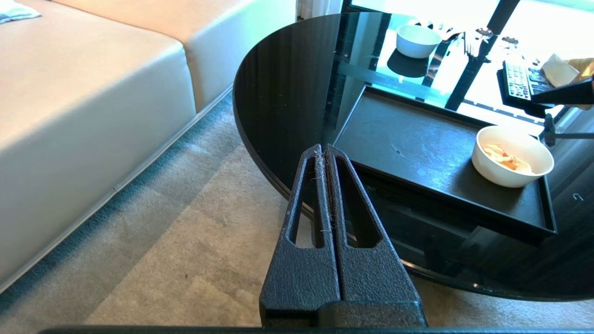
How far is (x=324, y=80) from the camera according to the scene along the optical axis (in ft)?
2.285

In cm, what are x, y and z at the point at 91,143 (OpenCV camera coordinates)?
(-47.0, -7.0, 68.7)

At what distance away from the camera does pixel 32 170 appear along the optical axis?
0.583m

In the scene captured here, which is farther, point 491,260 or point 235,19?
point 235,19

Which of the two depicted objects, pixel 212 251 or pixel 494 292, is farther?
pixel 212 251

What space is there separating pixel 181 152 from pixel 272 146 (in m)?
0.715

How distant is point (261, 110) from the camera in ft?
1.955

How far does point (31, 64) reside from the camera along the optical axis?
27.12 inches

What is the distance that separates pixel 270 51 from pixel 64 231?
660 mm

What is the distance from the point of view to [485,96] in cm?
70.8

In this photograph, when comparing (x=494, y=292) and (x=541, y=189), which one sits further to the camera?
(x=541, y=189)

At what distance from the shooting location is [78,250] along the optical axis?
845mm

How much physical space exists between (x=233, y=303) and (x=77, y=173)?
482mm

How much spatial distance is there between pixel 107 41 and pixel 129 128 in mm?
253

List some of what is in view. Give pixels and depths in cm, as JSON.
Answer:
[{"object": "worktop", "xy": [287, 84], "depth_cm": 67.0}]

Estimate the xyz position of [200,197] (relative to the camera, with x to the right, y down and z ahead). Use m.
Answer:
(-0.317, 0.080, 0.994)

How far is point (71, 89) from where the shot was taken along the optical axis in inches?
25.31

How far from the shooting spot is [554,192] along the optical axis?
0.510 m
